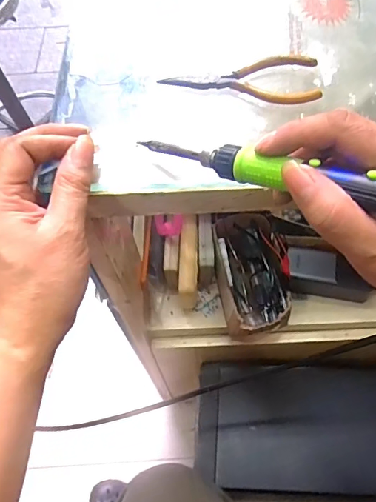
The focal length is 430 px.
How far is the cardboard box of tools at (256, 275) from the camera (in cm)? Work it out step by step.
Edges: (248, 213), (257, 333)
True size parallel to the image plane ≈ 17.2 cm
Apparent size = √((257 - 248)² + (333 - 213)²) = 120 px
Distance = focal length × true size / apparent size = 430 × 17.2 / 120 = 61.6 cm
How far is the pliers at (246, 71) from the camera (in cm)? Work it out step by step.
Edges: (157, 81), (321, 97)
True size parallel to the image plane ≈ 13.4 cm
Apparent size = √((321 - 157)² + (97 - 81)²) = 165 px
Distance = focal length × true size / apparent size = 430 × 13.4 / 165 = 34.9 cm
